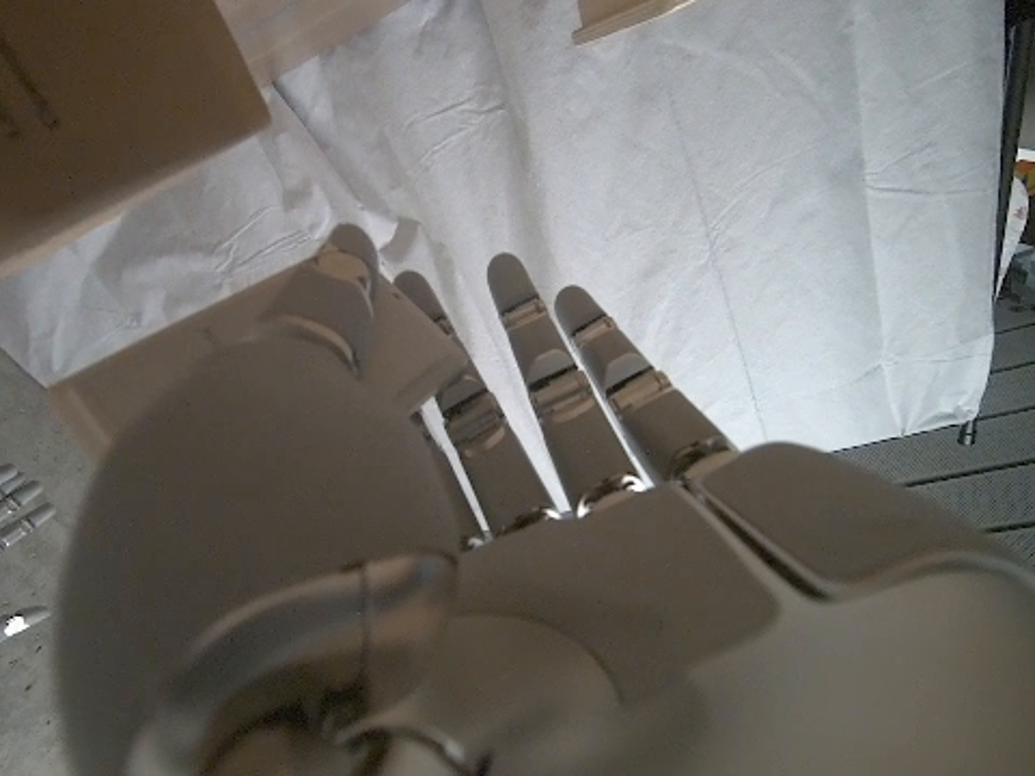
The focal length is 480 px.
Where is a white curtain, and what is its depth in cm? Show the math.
Location: (725, 238)
Endpoints: (85, 239), (990, 239)
Size in the image = 990 - 85 = 905 px
Real size ≈ 137.7 cm
Depth = focal length * real size / size in the image = 480 * 137.7 / 905 = 73.0 cm
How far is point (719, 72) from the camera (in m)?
0.599
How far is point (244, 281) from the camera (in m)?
0.814
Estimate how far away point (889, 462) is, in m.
1.563
